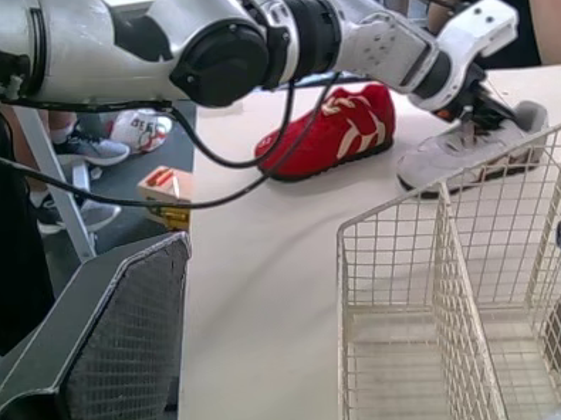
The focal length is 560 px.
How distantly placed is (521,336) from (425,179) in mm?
180

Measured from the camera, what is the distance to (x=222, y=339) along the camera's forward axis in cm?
43.3

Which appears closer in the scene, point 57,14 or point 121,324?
point 121,324

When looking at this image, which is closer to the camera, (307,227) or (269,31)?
(269,31)

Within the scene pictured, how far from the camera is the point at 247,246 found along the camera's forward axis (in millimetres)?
513

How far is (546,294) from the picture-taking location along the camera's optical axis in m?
0.42

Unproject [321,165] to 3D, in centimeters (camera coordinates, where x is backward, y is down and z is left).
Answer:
(-57.5, -4.6, -4.3)

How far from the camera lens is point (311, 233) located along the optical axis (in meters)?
0.52

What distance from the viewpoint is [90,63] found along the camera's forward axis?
335 millimetres

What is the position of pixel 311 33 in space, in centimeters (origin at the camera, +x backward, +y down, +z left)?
(-40.8, -12.9, -2.3)

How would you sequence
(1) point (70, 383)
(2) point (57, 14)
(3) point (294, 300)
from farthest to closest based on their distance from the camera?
(3) point (294, 300) > (2) point (57, 14) > (1) point (70, 383)

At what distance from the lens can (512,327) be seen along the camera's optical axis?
1.337 feet

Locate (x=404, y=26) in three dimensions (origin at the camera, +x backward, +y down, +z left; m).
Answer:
(-0.447, -0.150, -0.101)

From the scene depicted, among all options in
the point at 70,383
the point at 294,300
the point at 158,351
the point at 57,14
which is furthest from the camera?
the point at 294,300

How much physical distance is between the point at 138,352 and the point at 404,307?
1.249ft

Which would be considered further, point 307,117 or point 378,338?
point 307,117

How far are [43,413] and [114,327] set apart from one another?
0.01m

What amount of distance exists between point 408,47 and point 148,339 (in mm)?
427

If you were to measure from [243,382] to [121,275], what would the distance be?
342 millimetres

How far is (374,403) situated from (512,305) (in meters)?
0.14

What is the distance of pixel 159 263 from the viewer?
9.2 centimetres

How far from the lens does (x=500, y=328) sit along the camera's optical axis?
40.8 centimetres

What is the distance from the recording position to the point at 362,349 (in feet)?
1.34
